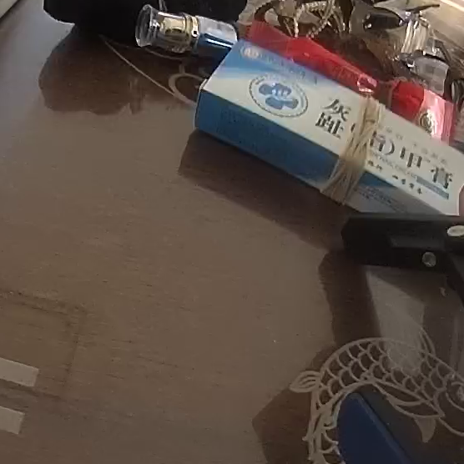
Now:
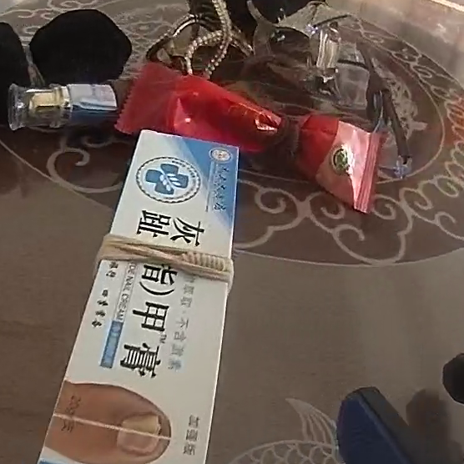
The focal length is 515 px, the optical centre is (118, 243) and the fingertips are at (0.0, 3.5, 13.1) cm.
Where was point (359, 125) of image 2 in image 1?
[441, 97]
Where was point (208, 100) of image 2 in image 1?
[313, 54]
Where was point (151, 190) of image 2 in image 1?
[262, 102]
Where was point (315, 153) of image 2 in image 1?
[405, 113]
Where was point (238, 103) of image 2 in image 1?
[339, 63]
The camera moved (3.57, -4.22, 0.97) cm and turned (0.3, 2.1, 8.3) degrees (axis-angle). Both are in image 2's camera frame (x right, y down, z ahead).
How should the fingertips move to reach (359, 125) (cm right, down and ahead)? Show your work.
In image 1: (441, 97)
Lens distortion: too large to triangulate
Depth by eye ≈ 26.9 cm
Right of the camera ≈ 13.9 cm
Down from the camera ≈ -6.8 cm
Offset = (right, down, depth) - fingertips = (13.9, -6.8, 26.9) - (0.0, 3.5, 13.1) = (13.9, -10.3, 13.8) cm
Between the fingers? no
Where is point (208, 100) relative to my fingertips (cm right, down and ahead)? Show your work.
In image 1: (313, 54)
Lens distortion: too large to triangulate
Depth by eye ≈ 22.6 cm
Right of the camera ≈ 4.1 cm
Down from the camera ≈ -6.5 cm
Offset = (right, down, depth) - fingertips = (4.1, -6.5, 22.6) - (0.0, 3.5, 13.1) = (4.1, -10.0, 9.5) cm
Between the fingers? no
